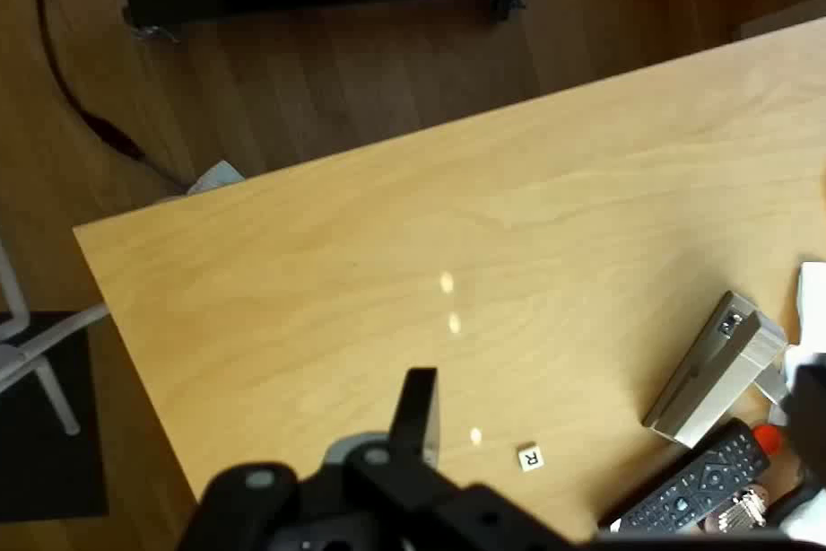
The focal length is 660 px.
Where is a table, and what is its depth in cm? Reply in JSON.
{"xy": [319, 250], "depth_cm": 49.7}
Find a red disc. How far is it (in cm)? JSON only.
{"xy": [769, 438], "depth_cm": 61.1}
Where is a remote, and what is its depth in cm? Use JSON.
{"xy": [691, 485], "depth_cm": 57.7}
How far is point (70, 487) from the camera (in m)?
1.24
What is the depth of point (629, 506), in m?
0.60
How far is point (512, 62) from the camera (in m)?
1.25
